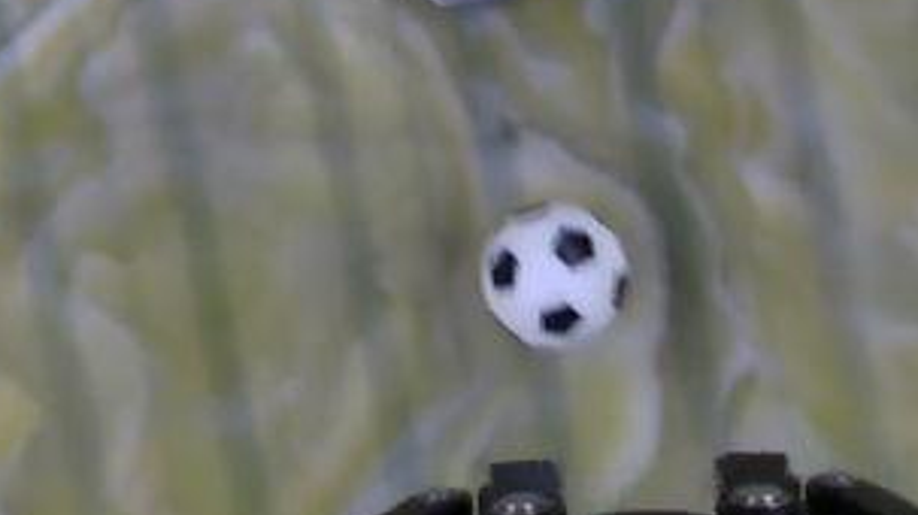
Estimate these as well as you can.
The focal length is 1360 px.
[request] With the gripper opened to 3 inches, will the ball fit between the fingers?
Options: No | Yes
[reply] Yes
